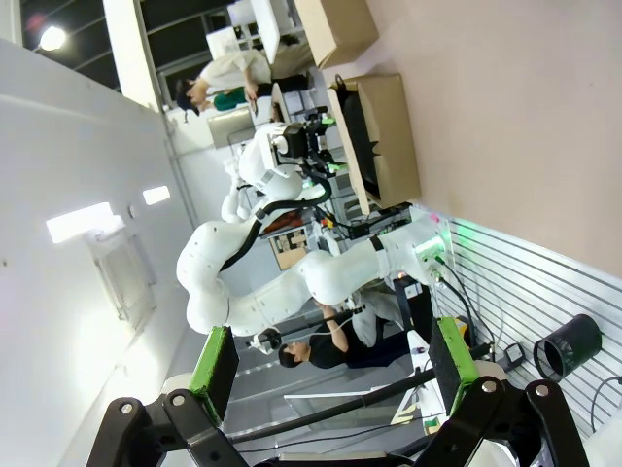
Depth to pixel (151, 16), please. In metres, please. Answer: 4.10 metres.
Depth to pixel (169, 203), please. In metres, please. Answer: 4.47 metres.
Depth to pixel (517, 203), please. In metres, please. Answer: 0.39 metres.
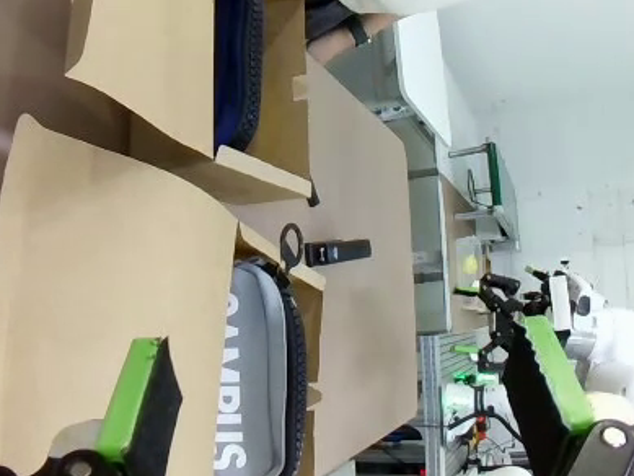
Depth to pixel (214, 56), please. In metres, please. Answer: 0.45 metres.
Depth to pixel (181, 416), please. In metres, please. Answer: 0.38 metres.
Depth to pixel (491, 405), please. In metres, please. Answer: 2.18 metres.
